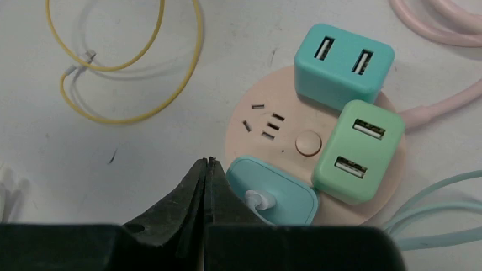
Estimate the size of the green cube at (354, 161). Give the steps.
Real size ≈ 4.2 cm
Edge pixels: (337, 198), (379, 108)
Apparent size = √((379 - 337)² + (198 - 108)²) = 99 px
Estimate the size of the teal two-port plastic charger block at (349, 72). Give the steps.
Real size ≈ 3.9 cm
Edge pixels: (296, 55), (382, 83)
Apparent size = √((382 - 296)² + (83 - 55)²) = 90 px
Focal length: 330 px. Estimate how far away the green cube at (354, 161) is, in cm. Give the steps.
Distance from the camera = focal length × real size / apparent size = 330 × 4.2 / 99 = 14.0 cm
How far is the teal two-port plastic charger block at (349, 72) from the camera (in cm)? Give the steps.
Distance from the camera = focal length × real size / apparent size = 330 × 3.9 / 90 = 14.3 cm
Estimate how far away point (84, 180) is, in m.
0.258
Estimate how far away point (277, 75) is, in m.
0.201
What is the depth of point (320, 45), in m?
0.152
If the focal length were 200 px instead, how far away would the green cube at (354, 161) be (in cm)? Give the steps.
Distance from the camera = focal length × real size / apparent size = 200 × 4.2 / 99 = 8.5 cm
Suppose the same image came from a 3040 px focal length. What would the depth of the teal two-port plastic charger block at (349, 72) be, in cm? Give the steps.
Distance from the camera = focal length × real size / apparent size = 3040 × 3.9 / 90 = 131.7 cm
